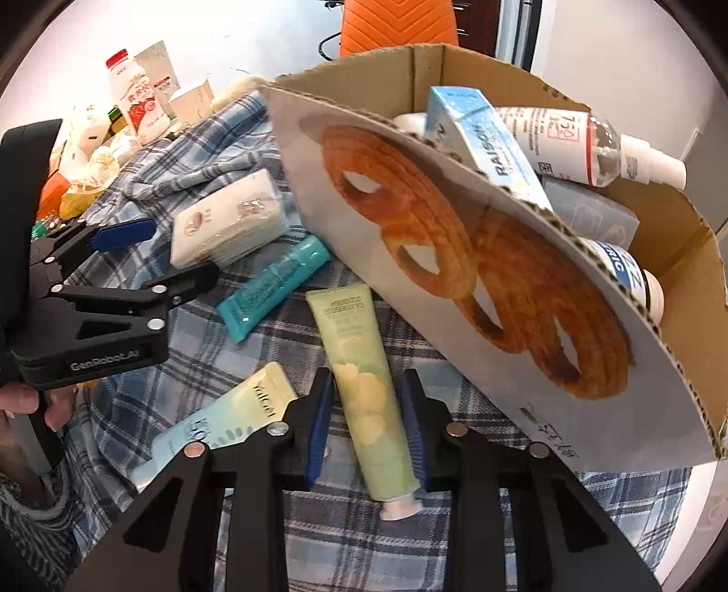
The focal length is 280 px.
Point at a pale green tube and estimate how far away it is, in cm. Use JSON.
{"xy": [359, 377], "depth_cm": 11.5}
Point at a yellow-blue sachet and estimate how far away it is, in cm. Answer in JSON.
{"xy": [228, 423], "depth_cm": 11.1}
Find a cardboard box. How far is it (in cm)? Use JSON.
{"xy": [478, 291], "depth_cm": 7.4}
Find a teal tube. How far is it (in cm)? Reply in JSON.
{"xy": [273, 286], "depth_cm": 14.1}
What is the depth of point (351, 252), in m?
0.13
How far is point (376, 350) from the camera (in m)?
0.12
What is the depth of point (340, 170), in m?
0.09
